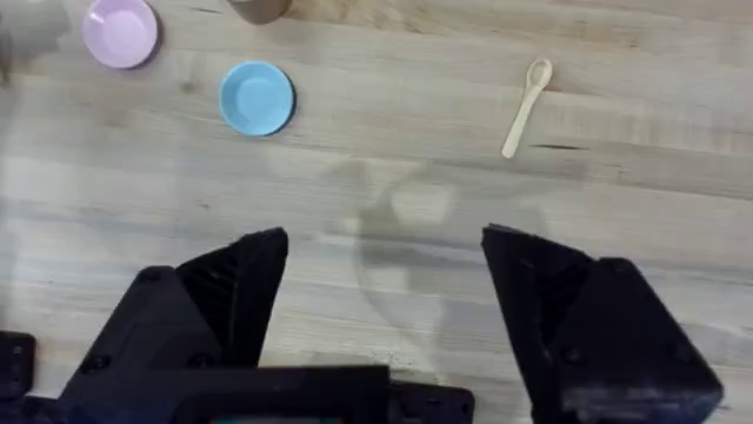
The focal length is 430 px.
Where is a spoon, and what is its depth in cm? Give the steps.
Location: (539, 70)
Edges: (511, 157), (544, 58)
Span in the image = √((544 − 511)² + (157 − 58)²) = 104 px
Physical span ≈ 11.0 cm
Depth = focal length × physical span ÷ span in the image = 430 × 11.0 ÷ 104 = 45.5 cm
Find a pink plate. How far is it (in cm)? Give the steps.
Location: (121, 31)
Edges: (84, 34), (157, 34)
Span in the image = 157 − 84 = 73 px
Physical span ≈ 7.8 cm
Depth = focal length × physical span ÷ span in the image = 430 × 7.8 ÷ 73 = 45.9 cm
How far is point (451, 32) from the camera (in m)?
0.460
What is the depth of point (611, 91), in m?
0.460
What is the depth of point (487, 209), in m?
0.469
